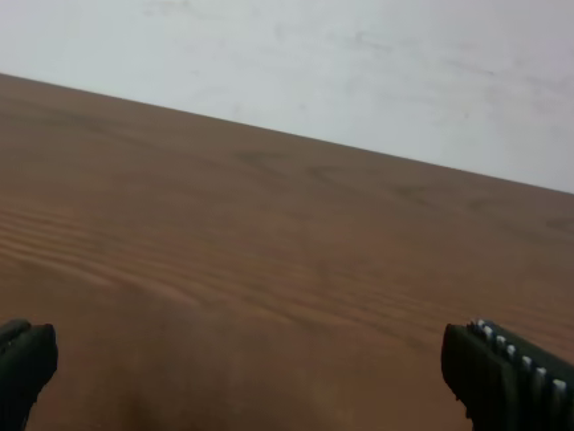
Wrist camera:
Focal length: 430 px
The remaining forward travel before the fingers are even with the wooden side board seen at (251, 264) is 237 millimetres.
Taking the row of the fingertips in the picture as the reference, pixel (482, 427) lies below it.
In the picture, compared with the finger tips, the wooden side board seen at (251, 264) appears higher.
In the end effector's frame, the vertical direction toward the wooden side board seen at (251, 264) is down.
